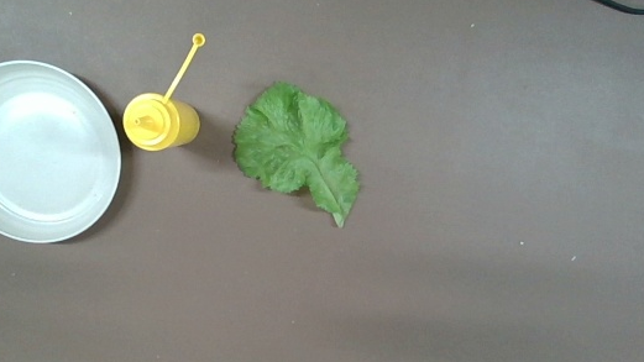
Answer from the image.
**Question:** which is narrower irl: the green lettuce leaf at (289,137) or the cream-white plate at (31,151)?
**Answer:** green lettuce leaf

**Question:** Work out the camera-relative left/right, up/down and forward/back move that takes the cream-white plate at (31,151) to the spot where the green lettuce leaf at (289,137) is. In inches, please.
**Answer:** right 11.5, up 0.4, back 0.8

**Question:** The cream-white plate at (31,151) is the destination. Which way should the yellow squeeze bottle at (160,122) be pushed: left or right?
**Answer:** left

